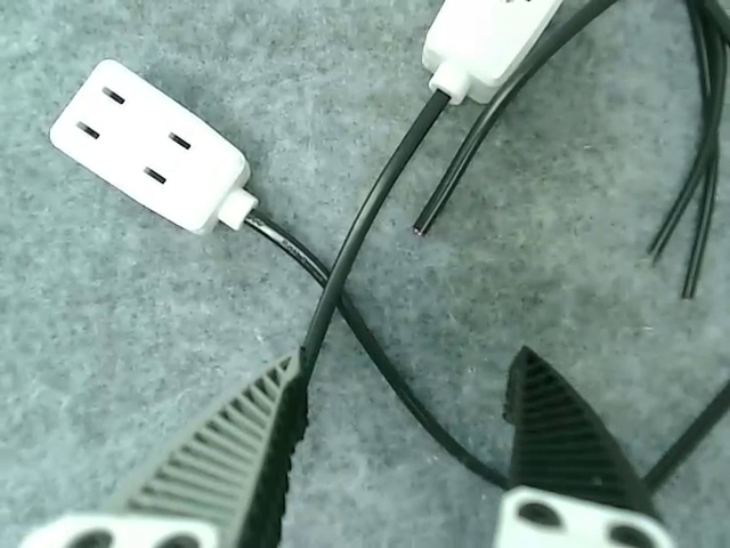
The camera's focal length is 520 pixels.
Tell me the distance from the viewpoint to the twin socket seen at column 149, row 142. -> 12.3 cm, roughly.
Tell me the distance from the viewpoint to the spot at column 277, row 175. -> 13.7 cm, roughly.
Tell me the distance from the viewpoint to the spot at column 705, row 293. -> 13.8 cm, roughly.
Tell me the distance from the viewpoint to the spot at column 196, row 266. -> 13.5 cm, roughly.
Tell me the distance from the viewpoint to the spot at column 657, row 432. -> 13.7 cm, roughly.
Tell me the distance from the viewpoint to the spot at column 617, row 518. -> 6.8 cm, roughly.
